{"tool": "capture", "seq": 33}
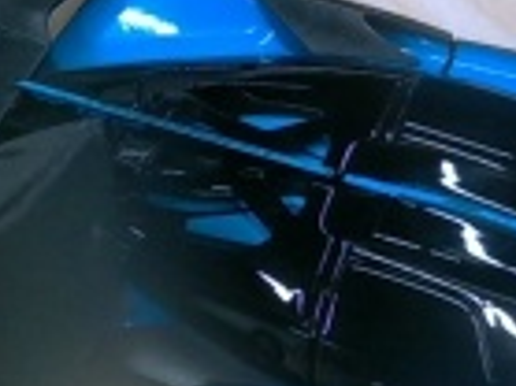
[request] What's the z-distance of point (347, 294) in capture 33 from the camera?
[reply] about 89mm
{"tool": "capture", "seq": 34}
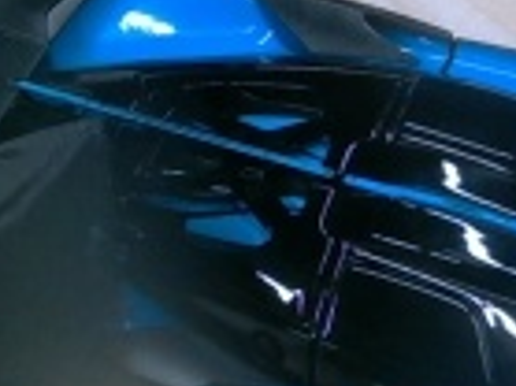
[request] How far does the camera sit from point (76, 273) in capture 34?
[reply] about 79mm
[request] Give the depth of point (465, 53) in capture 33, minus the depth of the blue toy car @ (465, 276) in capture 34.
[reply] 24mm
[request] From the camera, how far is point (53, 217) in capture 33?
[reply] about 74mm
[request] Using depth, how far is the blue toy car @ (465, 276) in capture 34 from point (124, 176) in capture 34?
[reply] about 45mm
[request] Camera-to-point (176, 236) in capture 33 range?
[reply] about 101mm
